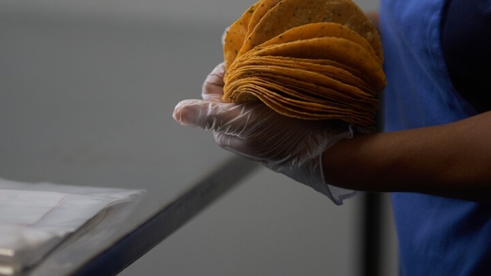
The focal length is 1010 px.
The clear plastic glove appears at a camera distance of 36 in.
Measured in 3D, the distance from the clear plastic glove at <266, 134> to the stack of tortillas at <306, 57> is 3 in.
